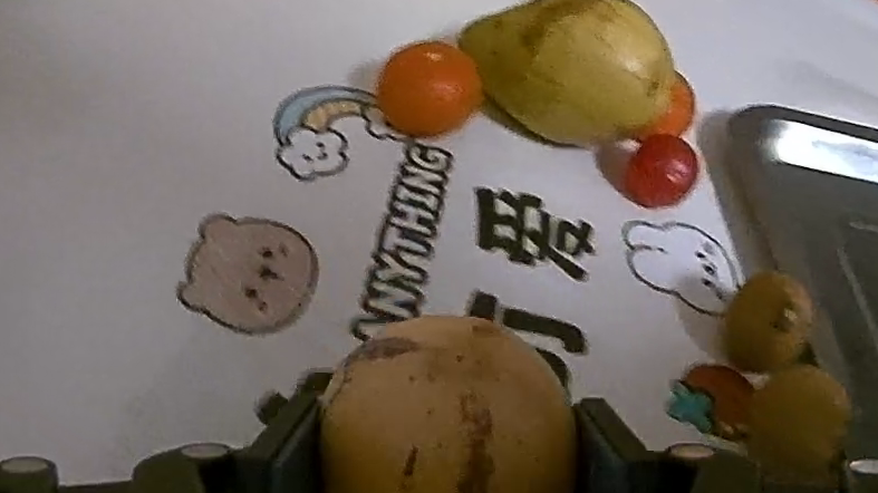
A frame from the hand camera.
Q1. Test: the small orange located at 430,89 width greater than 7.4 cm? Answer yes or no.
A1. No

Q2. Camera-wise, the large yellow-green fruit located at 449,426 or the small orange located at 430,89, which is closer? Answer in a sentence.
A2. Depth-wise, of the large yellow-green fruit located at 449,426 and the small orange located at 430,89, the nearer is the large yellow-green fruit.

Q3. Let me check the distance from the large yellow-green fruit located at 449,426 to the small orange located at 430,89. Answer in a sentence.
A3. The estimated distance from the small orange located at 430,89 to the large yellow-green fruit located at 449,426 is 14.4 cm.

